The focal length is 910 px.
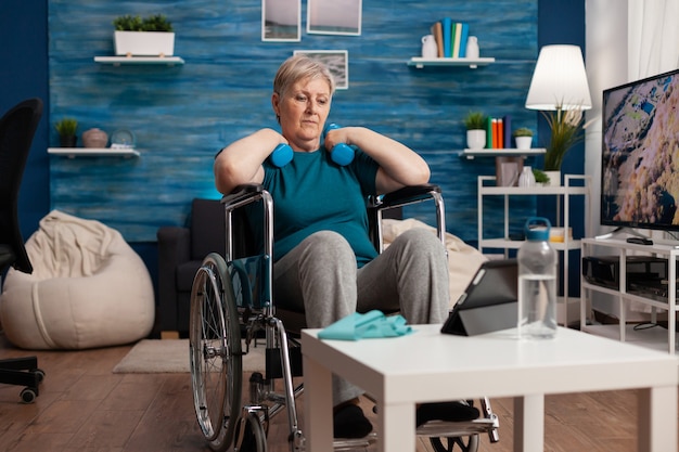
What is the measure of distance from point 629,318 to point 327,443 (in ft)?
10.3

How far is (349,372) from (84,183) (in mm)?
4182

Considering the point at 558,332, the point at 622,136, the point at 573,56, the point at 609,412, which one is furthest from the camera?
the point at 573,56

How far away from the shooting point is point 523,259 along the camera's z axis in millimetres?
1604

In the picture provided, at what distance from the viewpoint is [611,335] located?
4.11m

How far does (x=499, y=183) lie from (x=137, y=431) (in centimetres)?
287

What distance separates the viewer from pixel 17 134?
3.14 m

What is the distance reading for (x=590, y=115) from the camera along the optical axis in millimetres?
5242

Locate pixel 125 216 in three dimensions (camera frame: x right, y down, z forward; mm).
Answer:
(-1254, -57, 5344)

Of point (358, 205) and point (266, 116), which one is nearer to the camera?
point (358, 205)

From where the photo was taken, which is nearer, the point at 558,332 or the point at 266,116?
the point at 558,332

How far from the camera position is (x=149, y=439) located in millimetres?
2695

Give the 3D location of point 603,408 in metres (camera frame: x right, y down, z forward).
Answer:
(0.89, 0.61, 3.08)

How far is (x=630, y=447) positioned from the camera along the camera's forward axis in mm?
2553

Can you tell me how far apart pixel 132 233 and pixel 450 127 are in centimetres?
197

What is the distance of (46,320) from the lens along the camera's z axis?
4.30 metres

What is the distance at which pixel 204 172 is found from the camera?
5340 millimetres

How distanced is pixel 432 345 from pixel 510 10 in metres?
4.22

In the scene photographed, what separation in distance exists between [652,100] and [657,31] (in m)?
0.69

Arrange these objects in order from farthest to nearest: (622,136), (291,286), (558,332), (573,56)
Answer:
1. (573,56)
2. (622,136)
3. (291,286)
4. (558,332)

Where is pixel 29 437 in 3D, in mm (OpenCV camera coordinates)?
(-921, 629, 2717)

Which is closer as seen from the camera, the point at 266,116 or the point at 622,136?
the point at 622,136

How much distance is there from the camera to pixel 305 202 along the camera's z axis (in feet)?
8.28
